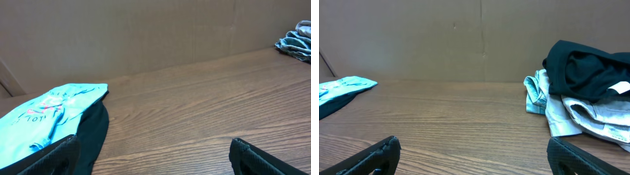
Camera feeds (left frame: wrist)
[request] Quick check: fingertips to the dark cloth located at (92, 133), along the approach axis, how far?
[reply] 19.8 centimeters
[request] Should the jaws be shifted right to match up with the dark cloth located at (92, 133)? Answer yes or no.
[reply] no
